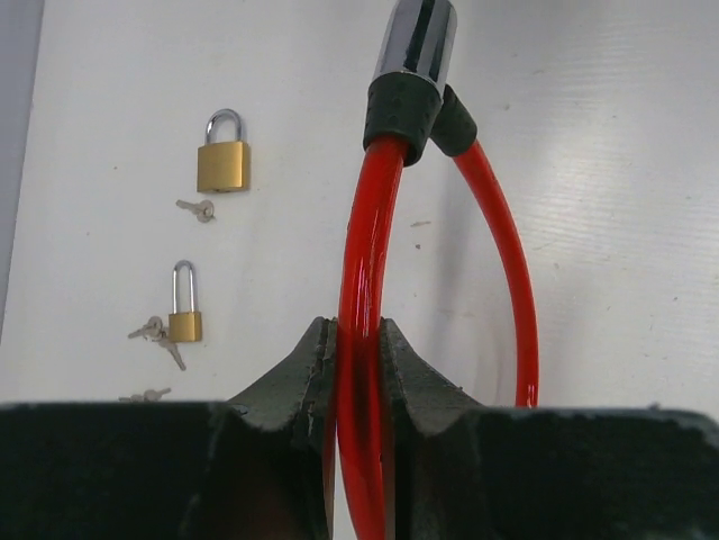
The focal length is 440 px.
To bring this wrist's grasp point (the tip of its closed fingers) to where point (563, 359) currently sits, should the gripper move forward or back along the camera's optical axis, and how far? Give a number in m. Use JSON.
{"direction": "forward", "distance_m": 0.132}

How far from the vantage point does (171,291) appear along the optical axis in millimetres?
405

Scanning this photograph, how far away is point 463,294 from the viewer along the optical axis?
307mm

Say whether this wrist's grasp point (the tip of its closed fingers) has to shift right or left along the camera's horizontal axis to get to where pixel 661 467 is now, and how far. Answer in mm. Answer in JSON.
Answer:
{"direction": "right", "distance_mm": 22}

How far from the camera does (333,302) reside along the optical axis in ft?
1.127

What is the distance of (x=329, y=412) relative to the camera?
9.3 cm

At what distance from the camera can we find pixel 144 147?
42.3cm

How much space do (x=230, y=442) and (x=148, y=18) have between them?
0.507 meters

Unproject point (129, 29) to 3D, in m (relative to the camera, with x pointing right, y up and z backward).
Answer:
(-0.230, 0.244, -0.435)

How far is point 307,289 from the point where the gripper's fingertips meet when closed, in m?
0.207

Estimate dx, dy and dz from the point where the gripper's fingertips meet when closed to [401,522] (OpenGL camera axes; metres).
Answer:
(0.007, -0.023, 0.076)

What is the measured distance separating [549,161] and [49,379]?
1.717 ft

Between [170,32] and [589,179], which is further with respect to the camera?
[170,32]

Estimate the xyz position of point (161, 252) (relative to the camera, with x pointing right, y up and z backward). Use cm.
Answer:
(-18.6, 2.1, -41.1)

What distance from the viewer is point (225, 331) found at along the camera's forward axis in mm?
381

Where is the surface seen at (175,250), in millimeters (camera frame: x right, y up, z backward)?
(-170, 22, -404)

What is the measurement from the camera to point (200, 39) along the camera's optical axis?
0.401 meters

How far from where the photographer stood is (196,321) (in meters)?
0.385

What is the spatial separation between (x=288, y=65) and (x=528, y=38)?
18.8 centimetres

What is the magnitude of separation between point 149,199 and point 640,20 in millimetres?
412

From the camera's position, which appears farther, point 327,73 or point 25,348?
point 25,348

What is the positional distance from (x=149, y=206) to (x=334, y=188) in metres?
0.194

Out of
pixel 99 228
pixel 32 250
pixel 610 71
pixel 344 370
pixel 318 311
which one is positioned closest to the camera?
pixel 344 370

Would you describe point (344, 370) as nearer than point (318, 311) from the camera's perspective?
Yes

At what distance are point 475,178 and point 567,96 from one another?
159mm

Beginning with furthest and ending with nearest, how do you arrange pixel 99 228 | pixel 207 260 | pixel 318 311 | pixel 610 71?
1. pixel 99 228
2. pixel 207 260
3. pixel 318 311
4. pixel 610 71

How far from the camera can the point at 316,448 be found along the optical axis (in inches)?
2.84
